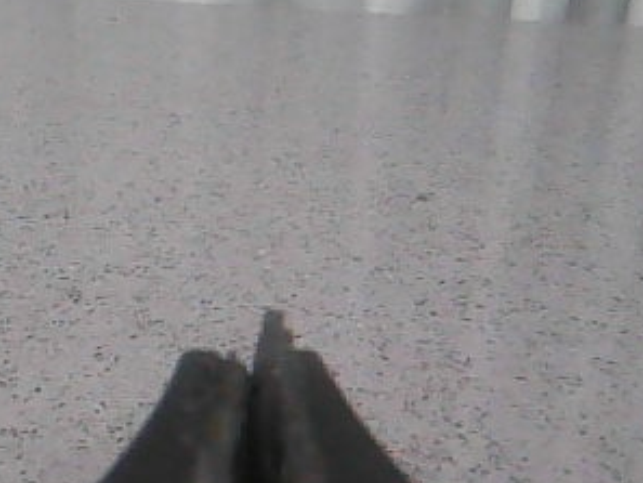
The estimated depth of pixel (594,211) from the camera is 43.1 centimeters.
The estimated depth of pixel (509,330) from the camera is 33.6 centimeters.
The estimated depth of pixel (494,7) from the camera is 76.8 centimeters.
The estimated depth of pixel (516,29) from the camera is 72.2 centimeters.
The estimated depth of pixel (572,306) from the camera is 35.5 centimeters.
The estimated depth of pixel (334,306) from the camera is 33.9 centimeters.
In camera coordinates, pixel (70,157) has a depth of 44.0 centimeters.
